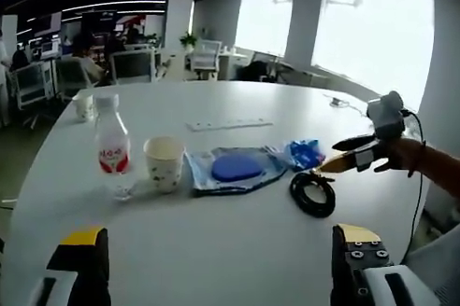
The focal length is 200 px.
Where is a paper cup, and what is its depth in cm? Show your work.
Location: (164, 151)
Edge pixels: (164, 136), (164, 192)
Apparent size = 192 - 136 = 56 px
Physical size: about 9.7 cm
Depth = focal length * physical size / apparent size = 200 * 9.7 / 56 = 34.6 cm
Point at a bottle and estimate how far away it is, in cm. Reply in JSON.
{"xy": [112, 140], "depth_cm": 24.4}
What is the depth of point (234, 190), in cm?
35.0
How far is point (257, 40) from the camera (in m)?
3.521
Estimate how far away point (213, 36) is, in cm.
484.1
